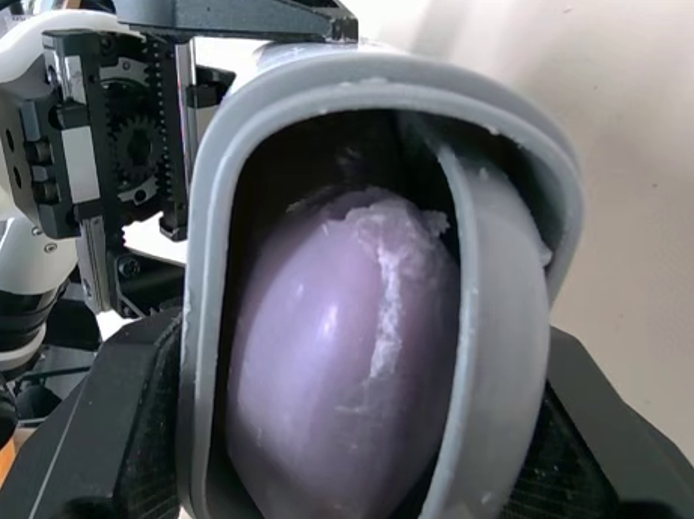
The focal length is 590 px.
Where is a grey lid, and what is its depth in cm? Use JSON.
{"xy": [511, 209], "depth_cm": 6.0}
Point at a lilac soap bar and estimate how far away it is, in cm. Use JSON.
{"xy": [343, 349], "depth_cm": 5.7}
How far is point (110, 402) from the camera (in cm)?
6.5
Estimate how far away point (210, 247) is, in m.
0.06
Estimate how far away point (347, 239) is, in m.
0.06
